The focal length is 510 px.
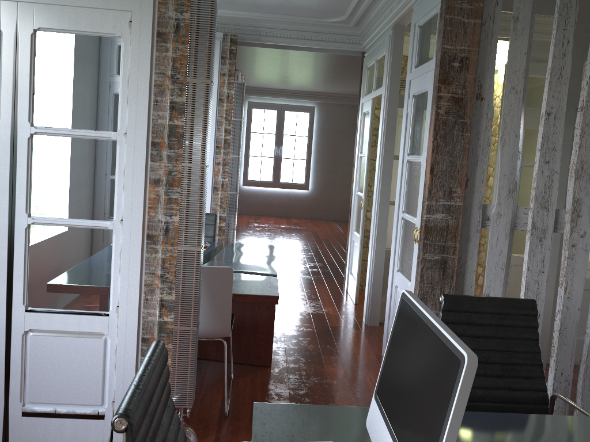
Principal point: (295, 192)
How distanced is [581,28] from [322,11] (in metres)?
2.34

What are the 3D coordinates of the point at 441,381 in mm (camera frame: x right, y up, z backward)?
(307, -398, -1072)

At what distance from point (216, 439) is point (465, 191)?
1862mm

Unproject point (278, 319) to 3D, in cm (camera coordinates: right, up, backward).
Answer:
(-16, -120, -479)

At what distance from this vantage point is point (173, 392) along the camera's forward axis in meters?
2.50

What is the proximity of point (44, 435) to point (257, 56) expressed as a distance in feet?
20.8

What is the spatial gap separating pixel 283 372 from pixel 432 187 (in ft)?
6.43

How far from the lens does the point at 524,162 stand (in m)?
7.68

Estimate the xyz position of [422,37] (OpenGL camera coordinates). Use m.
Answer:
(0.92, 1.12, -3.67)

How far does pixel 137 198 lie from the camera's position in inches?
96.3

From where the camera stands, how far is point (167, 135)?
2.42 meters

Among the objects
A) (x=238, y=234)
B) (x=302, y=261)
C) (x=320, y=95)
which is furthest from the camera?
(x=320, y=95)

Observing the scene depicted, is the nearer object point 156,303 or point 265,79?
point 156,303

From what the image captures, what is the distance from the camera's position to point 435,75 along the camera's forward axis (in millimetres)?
2410

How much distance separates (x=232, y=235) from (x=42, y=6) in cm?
352

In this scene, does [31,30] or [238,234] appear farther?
[238,234]

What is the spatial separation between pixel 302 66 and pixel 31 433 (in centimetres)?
696

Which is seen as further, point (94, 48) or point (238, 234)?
point (238, 234)

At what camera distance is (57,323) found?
248 cm

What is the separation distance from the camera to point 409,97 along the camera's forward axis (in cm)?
386

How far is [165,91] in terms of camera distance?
2398 millimetres

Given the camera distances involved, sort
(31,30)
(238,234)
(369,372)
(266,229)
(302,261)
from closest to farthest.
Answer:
(31,30), (369,372), (302,261), (238,234), (266,229)

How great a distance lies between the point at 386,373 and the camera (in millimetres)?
1414
